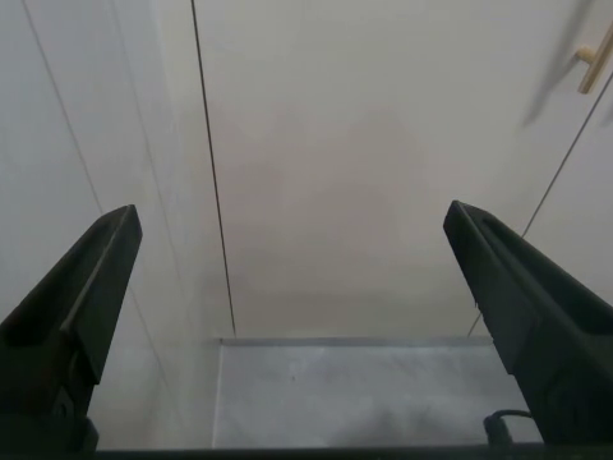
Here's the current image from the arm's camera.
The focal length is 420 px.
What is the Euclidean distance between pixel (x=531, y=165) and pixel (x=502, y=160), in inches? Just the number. 1.4
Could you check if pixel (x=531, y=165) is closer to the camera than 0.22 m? no
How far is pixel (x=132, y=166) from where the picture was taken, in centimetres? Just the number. 26.9
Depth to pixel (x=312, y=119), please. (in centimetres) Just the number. 41.0
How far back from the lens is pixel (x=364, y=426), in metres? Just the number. 0.692
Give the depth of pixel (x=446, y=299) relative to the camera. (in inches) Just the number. 26.3
